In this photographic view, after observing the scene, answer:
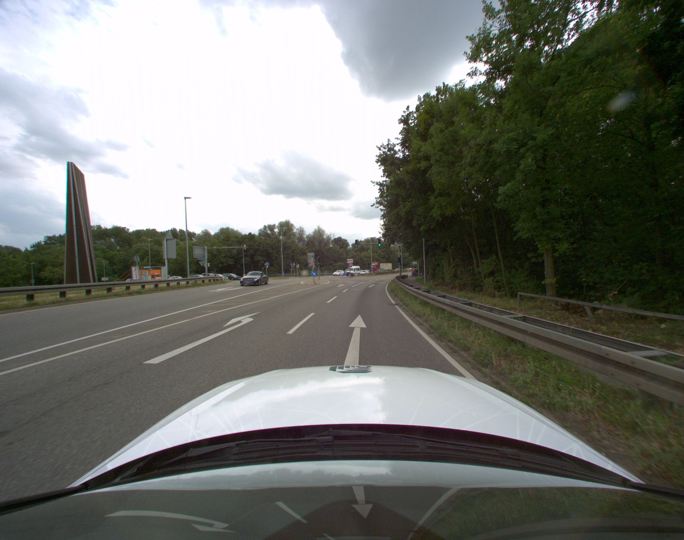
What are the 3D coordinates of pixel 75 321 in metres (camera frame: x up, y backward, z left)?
(-1.52, -7.49, 7.94)

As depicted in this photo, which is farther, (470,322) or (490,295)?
(490,295)

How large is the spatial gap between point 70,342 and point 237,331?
123 inches

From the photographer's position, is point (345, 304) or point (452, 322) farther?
point (345, 304)

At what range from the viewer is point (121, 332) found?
6127 mm

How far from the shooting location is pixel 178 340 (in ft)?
17.5

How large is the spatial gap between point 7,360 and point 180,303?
8.12 metres

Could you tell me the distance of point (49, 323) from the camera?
727cm

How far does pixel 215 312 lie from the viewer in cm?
908

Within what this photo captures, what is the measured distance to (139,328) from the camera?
6.56 meters

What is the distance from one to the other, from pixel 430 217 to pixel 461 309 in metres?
8.12

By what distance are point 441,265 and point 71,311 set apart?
22109mm

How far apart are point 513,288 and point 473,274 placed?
3.87 metres

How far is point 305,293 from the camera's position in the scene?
17119mm

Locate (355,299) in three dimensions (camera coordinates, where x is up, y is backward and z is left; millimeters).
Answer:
(-1637, -13550, -449)

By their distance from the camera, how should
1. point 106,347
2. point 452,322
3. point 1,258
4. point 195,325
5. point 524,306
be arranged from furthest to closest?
1. point 1,258
2. point 524,306
3. point 195,325
4. point 452,322
5. point 106,347

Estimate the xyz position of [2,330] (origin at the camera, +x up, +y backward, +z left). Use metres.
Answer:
(-1.51, -6.35, 8.54)

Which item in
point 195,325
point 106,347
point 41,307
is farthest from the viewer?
point 41,307

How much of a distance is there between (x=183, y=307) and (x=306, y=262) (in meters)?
67.7

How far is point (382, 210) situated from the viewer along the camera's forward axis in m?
17.2

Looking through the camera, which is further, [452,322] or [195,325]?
[195,325]

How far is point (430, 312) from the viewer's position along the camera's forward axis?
7611 millimetres

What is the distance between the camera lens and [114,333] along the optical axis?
6.03 m
